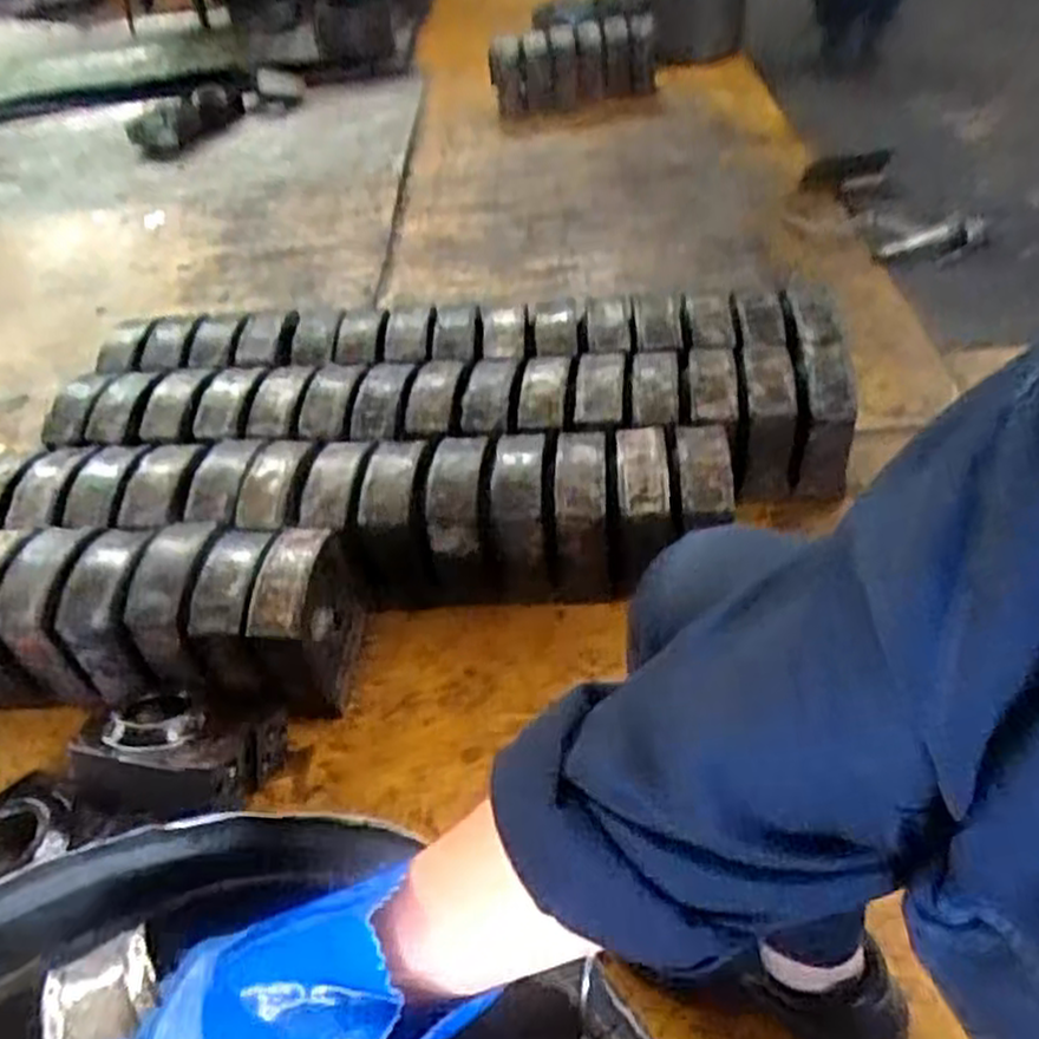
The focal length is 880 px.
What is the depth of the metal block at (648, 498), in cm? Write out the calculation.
Edge pixels: (626, 429), (634, 586)
Physical size ≈ 19.7 cm
Size in pixels = √((634 − 626)² + (586 − 429)²) = 157 px
Depth = focal length × physical size / size in pixels = 880 × 19.7 / 157 = 110.4 cm
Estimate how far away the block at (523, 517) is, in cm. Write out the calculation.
Edge pixels: (515, 435), (521, 601)
Physical size ≈ 21.2 cm
Size in pixels = √((521 − 515)² + (601 − 435)²) = 166 px
Depth = focal length × physical size / size in pixels = 880 × 21.2 / 166 = 112.4 cm
